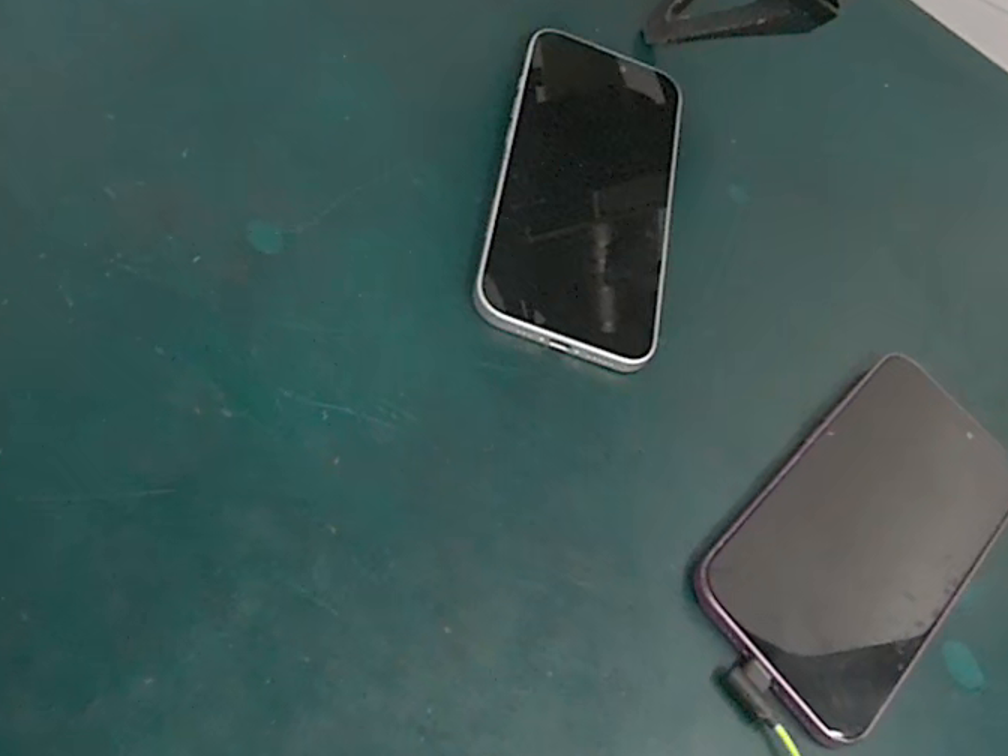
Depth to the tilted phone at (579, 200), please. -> 40.8 cm
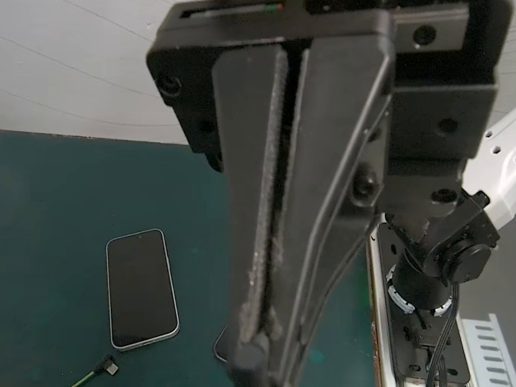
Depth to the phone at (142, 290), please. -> 43.6 cm
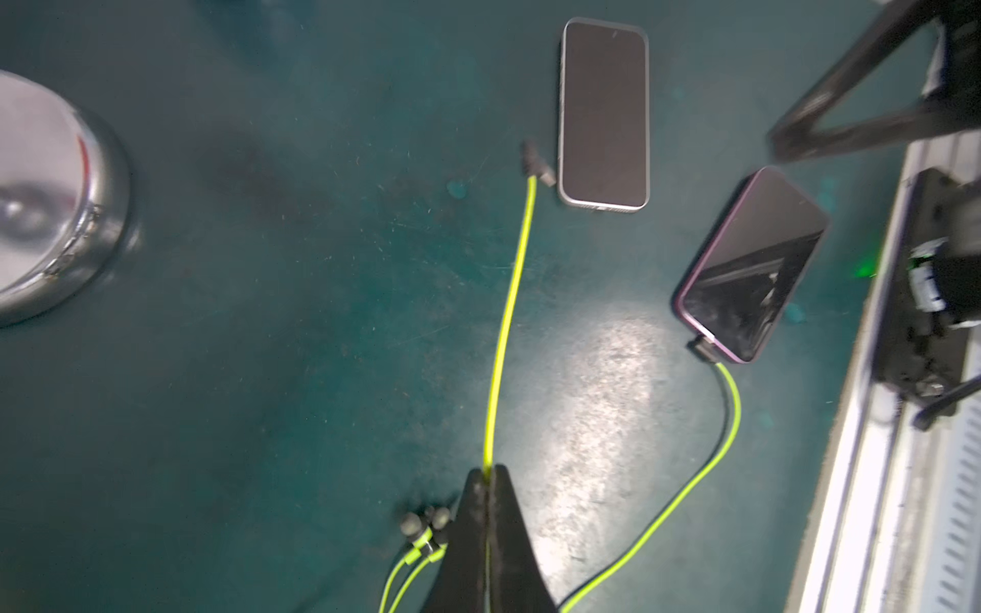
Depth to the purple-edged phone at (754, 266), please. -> 27.3 cm
